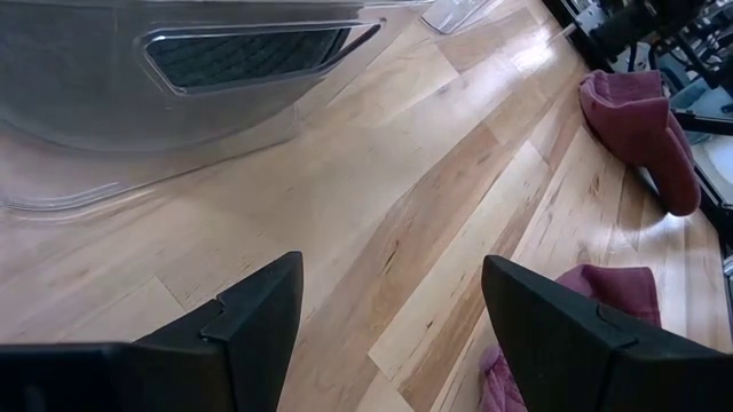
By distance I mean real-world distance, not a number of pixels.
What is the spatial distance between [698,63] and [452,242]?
1.356m

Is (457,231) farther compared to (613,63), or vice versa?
(613,63)

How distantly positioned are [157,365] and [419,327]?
0.168 metres

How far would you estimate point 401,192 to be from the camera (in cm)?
23.0

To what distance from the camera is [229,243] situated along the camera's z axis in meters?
0.158

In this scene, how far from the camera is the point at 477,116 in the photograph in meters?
0.316

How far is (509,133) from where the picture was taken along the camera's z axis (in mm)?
336

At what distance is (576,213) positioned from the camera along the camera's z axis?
1.132ft

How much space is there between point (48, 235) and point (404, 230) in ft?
0.527

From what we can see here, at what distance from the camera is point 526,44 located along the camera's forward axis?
444 mm

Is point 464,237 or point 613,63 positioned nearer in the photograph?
point 464,237

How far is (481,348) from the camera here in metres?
0.214

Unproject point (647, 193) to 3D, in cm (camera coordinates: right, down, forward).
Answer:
(35.8, -2.1, 47.2)

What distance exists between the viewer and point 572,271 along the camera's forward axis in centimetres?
24.8

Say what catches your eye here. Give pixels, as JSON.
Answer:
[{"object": "clear bin", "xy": [139, 103]}]

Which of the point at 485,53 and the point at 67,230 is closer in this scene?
the point at 67,230

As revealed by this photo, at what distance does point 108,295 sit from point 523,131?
345mm

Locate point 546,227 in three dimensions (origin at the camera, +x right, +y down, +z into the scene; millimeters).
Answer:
(147, 14, 307)
